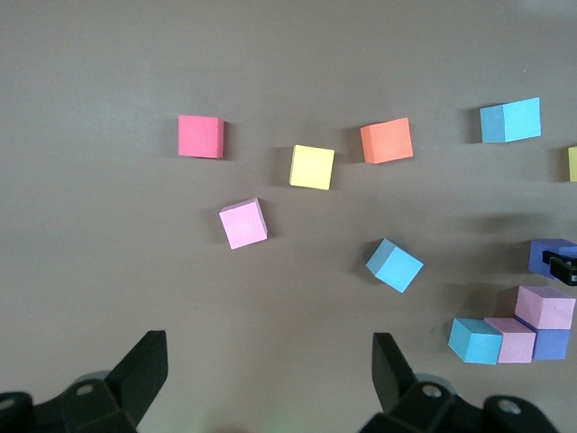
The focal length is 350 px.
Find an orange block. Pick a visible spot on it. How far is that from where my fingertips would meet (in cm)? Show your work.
Where the fingertips would meet: at (269, 352), depth ≈ 16.4 cm
Orange block: at (388, 142), depth ≈ 54.3 cm
Forward = object depth − fingertip depth = 54.3 − 16.4 = 37.9 cm
Right of the fingertips ≈ 16.1 cm
Down from the fingertips ≈ -18.4 cm
Straight-line distance = √(forward² + right² + down²) = √(37.9² + 16.1² + (-18.4)²) = 45.1 cm
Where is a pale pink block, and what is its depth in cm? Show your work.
Location: (243, 221)
Edges: (237, 204), (250, 243)
Apparent size = √((250 − 237)² + (243 − 204)²) = 41 px
True size ≈ 6.6 cm
Distance from the camera = focal length × true size / apparent size = 350 × 6.6 / 41 = 56.3 cm
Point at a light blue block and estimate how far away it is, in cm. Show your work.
Location: (473, 340)
Edges: (471, 362), (480, 320)
Apparent size = √((480 − 471)² + (362 − 320)²) = 43 px
True size ≈ 8.2 cm
Distance from the camera = focal length × true size / apparent size = 350 × 8.2 / 43 = 66.7 cm
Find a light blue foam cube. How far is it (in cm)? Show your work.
Location: (391, 263)
Edges: (374, 253), (412, 279)
Apparent size = √((412 − 374)² + (279 − 253)²) = 46 px
True size ≈ 7.7 cm
Distance from the camera = focal length × true size / apparent size = 350 × 7.7 / 46 = 58.6 cm
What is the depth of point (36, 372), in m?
0.646
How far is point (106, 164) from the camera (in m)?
0.583
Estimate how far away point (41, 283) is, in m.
0.615
